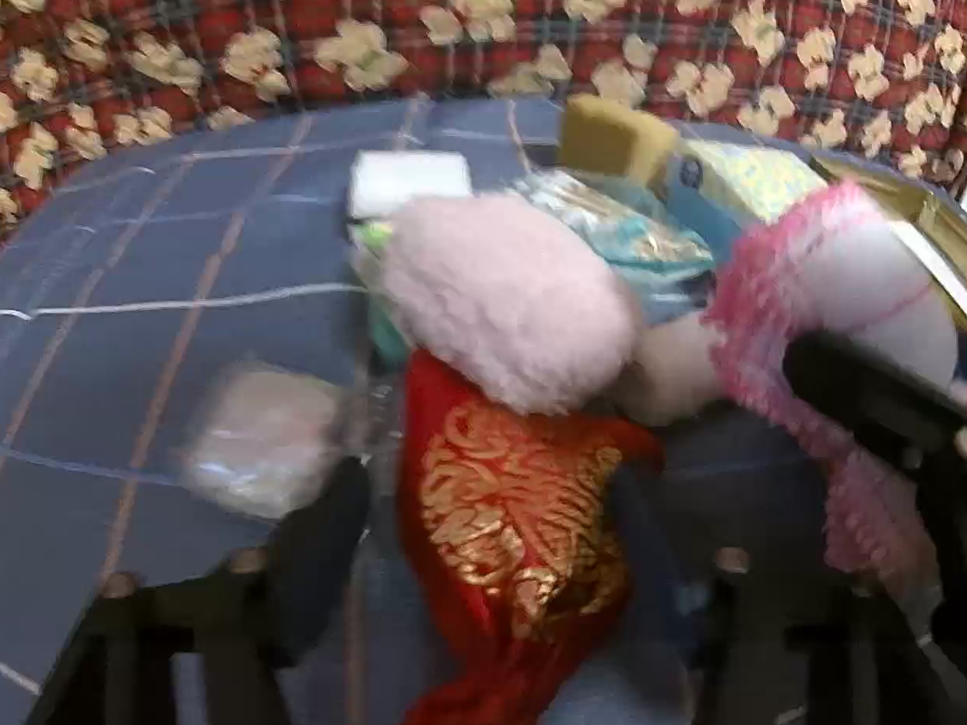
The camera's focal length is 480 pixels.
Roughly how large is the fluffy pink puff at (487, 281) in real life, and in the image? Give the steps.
Real span ≈ 7.2 cm
Endpoints: (398, 212), (614, 379)
Span in pixels = sqrt((614 - 398)^2 + (379 - 212)^2) = 273 px
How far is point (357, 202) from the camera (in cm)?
20.3
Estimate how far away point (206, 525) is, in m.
0.13
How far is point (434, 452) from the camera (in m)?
0.11
